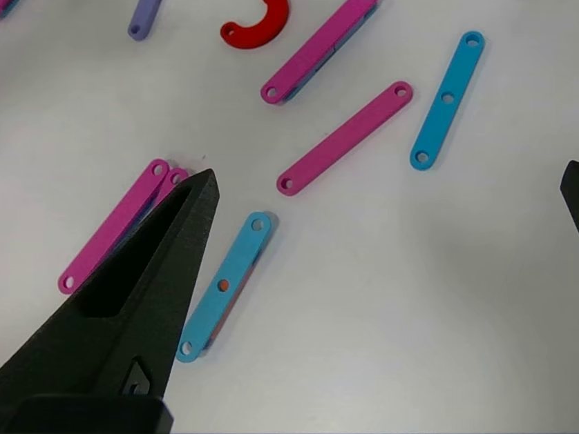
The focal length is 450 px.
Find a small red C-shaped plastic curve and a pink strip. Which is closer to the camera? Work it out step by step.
Small red C-shaped plastic curve: at (246, 38), depth ≈ 38.7 cm
Pink strip: at (394, 98), depth ≈ 34.2 cm
Compare the depths: 34.2 < 38.7
Closer: pink strip
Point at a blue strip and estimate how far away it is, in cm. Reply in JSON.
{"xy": [464, 62], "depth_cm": 34.0}
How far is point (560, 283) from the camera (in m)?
0.292
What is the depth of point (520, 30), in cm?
34.6
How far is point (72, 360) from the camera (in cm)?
7.2
